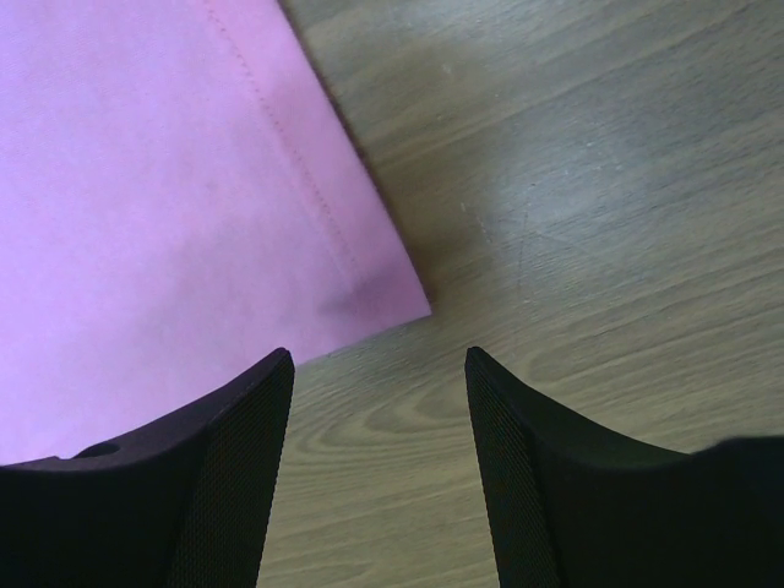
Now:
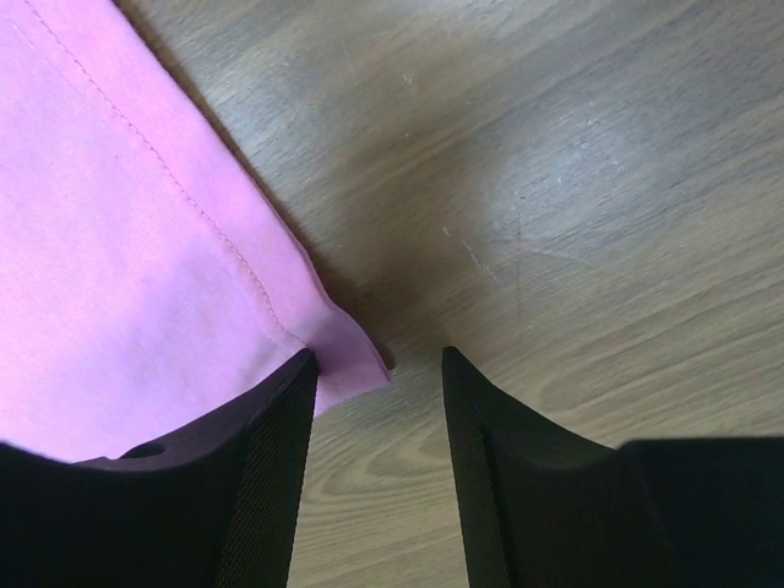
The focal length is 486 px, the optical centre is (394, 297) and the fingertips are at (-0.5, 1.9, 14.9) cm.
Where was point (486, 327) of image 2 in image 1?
[488, 298]
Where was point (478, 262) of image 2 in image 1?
[488, 238]
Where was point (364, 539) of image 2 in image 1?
[352, 491]
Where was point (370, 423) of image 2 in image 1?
[373, 379]
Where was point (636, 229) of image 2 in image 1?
[627, 223]
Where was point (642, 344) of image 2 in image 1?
[622, 327]
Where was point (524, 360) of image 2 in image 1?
[519, 332]
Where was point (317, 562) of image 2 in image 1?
[306, 511]
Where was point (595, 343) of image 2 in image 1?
[582, 322]
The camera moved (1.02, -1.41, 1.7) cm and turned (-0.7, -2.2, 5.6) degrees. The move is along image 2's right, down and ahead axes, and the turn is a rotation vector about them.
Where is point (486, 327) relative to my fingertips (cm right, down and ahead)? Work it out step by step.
Same point in image 1: (488, 298)
Lens distortion: small
Corrected for the turn = (488, 298) rotated by (0.7, 2.2, -5.6) degrees = (507, 282)
Disparity in y = 282 - 327 = -45 px
Pixels from centre = 282 - 297 = -15 px
Depth = (focal length · move down - pixels from centre · move ahead) / disparity = (486 · (-1.41) - (-15) · 1.7) / (-45) = (-685.26 - (-25.5)) / (-45) = -659.76 / (-45) = 14.7 cm
Right of the camera = (x - centre x) · depth / focal length = (486 - 394) · 14.7 / 486 = 2.8 cm
Down from the camera = (y - centre y) · depth / focal length = (327 - 297) · 14.7 / 486 = 0.9 cm
From the fingertips = (right, down, depth) - fingertips = (2.8, 0.9, 14.7) - (-0.5, 1.9, 14.9) = (3.3, -1.0, -0.2) cm
Between the fingers? maybe
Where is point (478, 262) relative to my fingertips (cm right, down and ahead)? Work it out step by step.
Same point in image 1: (488, 238)
Lens distortion: small
Corrected for the turn = (488, 238) rotated by (0.7, 2.2, -5.6) degrees = (501, 222)
Disparity in y = 222 - 262 = -40 px
Pixels from centre = 222 - 297 = -75 px
Depth = (focal length · move down - pixels from centre · move ahead) / disparity = (486 · (-1.41) - (-75) · 1.7) / (-40) = (-685.26 - (-127.5)) / (-40) = -557.76 / (-40) = 13.9 cm
Right of the camera = (x - centre x) · depth / focal length = (478 - 394) · 13.9 / 486 = 2.4 cm
Down from the camera = (y - centre y) · depth / focal length = (262 - 297) · 13.9 / 486 = -1.0 cm
From the fingertips = (right, down, depth) - fingertips = (2.4, -1.0, 13.9) - (-0.5, 1.9, 14.9) = (2.9, -2.9, -1.0) cm
Between the fingers? no
